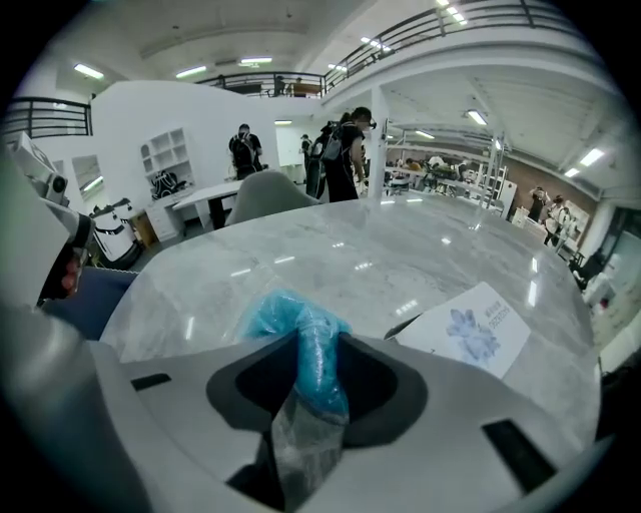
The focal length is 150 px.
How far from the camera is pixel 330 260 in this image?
7.99 inches

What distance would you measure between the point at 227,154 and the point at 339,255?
332.9cm

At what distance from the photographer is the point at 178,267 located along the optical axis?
8.20 inches

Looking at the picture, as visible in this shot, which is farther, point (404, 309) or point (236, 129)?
point (236, 129)

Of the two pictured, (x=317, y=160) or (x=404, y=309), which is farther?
(x=317, y=160)

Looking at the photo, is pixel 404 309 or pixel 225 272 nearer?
pixel 404 309

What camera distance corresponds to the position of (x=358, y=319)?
0.421 feet

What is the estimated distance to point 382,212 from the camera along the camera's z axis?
34.9cm

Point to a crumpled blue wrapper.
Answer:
[293, 319]

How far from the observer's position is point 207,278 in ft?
0.600

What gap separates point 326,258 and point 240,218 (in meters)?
0.650

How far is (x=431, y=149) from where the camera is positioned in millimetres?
1628

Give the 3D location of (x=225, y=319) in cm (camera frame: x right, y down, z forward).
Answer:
(-9.3, 5.8, 13.2)

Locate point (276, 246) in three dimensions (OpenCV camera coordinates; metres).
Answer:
(-0.068, -0.023, 0.239)

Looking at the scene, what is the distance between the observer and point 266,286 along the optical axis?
0.167 meters

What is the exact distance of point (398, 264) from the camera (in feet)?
0.616

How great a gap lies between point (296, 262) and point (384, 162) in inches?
128.23

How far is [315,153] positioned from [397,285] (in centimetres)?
157.6
